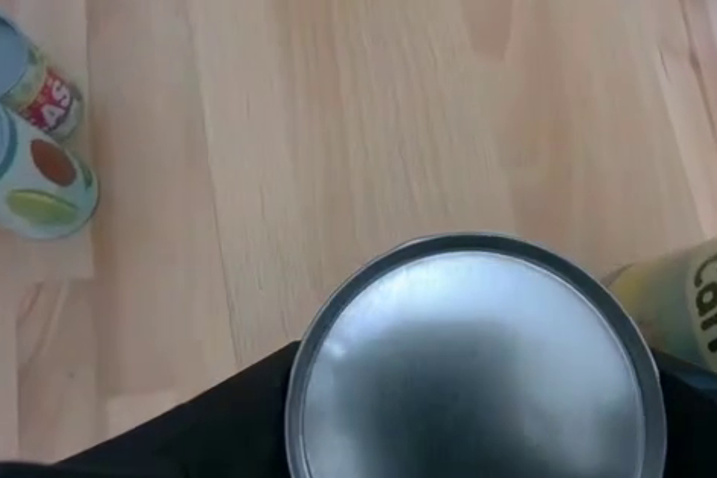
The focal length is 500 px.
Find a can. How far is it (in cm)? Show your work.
Position in the image: (476, 425)
Edge pixels: (289, 388), (658, 388)
Apparent size = 658 − 289 = 369 px
Physical size ≈ 6.7 cm
Distance from the camera = focal length × physical size / apparent size = 500 × 6.7 / 369 = 9.1 cm
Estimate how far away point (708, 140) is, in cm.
38.8
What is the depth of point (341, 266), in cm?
19.3
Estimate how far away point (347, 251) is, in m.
0.194
